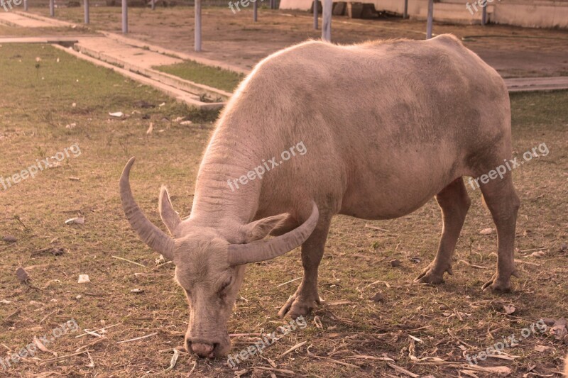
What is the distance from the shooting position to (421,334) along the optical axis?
16.4ft

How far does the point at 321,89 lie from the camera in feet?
16.6

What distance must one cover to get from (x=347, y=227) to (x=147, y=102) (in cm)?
626

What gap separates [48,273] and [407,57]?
11.2 feet

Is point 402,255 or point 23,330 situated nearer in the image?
point 23,330

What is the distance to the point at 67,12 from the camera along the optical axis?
33.4 metres

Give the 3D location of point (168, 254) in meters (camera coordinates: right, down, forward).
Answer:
(-0.68, 0.39, 4.09)

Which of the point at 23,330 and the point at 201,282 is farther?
the point at 23,330

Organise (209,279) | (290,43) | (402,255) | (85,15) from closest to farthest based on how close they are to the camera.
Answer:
(209,279)
(402,255)
(290,43)
(85,15)

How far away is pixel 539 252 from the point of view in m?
6.30

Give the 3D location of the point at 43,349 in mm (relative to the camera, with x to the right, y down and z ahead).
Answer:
(-1609, 1074, 4672)

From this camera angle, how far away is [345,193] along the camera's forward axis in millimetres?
5316

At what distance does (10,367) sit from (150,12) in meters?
31.2

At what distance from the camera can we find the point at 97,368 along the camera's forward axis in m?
4.47

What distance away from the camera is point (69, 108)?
11.8 meters

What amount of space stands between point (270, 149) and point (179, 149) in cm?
490

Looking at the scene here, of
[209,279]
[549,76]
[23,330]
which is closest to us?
[209,279]

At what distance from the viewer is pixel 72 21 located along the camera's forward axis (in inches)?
1093

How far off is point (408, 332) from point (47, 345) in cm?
252

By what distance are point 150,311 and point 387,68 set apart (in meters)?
2.60

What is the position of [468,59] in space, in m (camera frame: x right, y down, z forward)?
(1.53, -1.07, 5.77)

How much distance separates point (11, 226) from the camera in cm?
665

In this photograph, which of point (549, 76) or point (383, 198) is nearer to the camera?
point (383, 198)
